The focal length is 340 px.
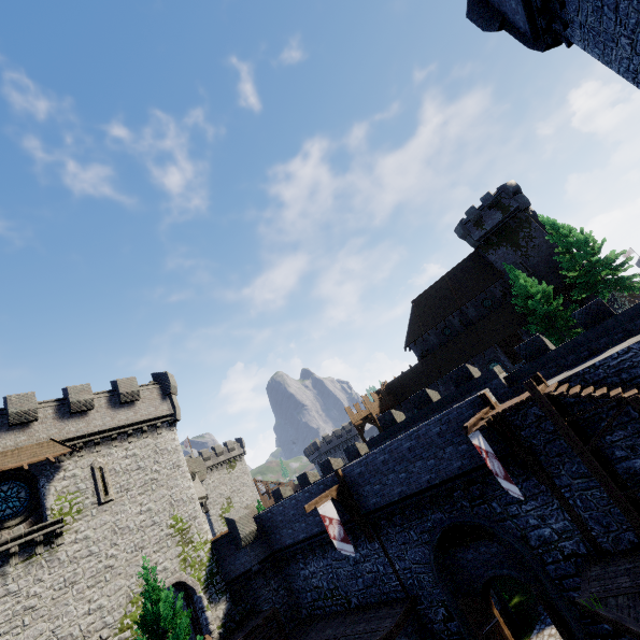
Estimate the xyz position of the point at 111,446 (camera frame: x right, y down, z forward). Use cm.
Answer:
(-1401, 847, 2329)

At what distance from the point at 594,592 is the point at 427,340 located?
35456 millimetres

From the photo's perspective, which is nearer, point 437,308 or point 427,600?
point 427,600

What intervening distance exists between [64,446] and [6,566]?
228 inches

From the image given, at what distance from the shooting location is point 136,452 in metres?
24.0

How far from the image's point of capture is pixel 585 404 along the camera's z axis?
13.5m

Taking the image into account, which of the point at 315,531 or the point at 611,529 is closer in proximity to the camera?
the point at 611,529

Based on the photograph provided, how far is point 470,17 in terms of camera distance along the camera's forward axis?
13600 millimetres

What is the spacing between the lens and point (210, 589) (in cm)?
2218

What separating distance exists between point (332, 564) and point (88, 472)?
1627 cm

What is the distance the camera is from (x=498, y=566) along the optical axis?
1662 centimetres

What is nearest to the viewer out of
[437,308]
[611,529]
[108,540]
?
[611,529]

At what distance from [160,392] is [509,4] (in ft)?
97.3

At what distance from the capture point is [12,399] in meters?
20.6

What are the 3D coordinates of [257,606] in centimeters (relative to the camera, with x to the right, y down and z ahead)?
(-406, 1864, 2295)

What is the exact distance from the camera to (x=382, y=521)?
1948 centimetres

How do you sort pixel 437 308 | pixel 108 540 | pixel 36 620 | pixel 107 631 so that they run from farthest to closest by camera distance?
1. pixel 437 308
2. pixel 108 540
3. pixel 107 631
4. pixel 36 620

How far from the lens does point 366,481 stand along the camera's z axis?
19.5m

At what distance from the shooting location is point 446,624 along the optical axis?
17336 mm

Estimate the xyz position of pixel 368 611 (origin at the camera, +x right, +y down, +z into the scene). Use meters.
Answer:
(2.68, 16.06, 19.44)

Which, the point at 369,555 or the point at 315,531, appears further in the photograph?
the point at 315,531

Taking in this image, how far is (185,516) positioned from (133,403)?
8.70 metres

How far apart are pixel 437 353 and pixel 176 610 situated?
1449 inches
